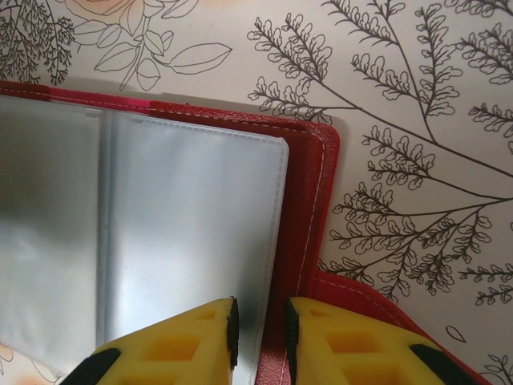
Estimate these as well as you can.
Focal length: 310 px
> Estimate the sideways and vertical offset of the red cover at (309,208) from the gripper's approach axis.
right: 1.3 centimeters / up: 3.0 centimeters
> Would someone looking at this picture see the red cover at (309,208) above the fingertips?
yes
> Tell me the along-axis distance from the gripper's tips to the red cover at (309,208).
0.8 centimeters
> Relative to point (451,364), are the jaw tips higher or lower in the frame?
higher
